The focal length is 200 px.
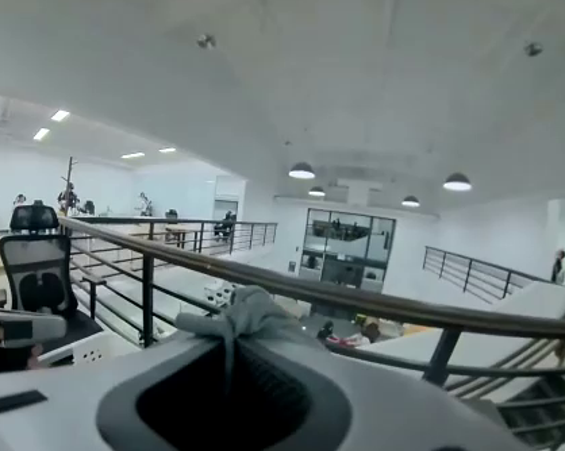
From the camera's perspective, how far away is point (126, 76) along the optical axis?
5.346 feet

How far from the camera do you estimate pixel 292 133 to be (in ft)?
15.426

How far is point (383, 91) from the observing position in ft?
10.099

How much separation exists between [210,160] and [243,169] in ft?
4.279

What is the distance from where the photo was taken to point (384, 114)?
3641 mm

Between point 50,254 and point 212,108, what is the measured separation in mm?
3251

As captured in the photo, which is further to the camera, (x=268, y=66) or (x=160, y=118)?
(x=268, y=66)

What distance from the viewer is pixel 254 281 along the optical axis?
0.766m

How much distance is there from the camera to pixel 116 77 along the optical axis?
153.4cm

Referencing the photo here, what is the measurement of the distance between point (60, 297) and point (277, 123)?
15.483ft

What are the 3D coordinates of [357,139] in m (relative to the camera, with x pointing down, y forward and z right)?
(-1.984, 4.678, 1.803)

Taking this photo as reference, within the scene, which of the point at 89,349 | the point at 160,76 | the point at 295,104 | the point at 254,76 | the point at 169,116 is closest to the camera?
the point at 89,349

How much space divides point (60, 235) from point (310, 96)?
402.8 centimetres

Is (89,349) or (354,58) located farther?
(354,58)

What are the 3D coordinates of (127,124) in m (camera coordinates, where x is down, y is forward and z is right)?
(-1.268, 1.869, -1.787)

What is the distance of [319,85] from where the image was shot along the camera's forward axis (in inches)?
124.19

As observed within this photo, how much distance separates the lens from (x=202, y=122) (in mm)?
3021

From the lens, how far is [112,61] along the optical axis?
4.642ft

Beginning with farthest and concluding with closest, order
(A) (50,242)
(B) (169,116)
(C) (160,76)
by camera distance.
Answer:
(B) (169,116) → (C) (160,76) → (A) (50,242)

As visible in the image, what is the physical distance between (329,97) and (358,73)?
72.8cm

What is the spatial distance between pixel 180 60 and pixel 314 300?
132.22 inches

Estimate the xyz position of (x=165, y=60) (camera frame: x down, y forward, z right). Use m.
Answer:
(-2.253, 1.999, -1.405)

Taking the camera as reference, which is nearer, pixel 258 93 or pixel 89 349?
pixel 89 349
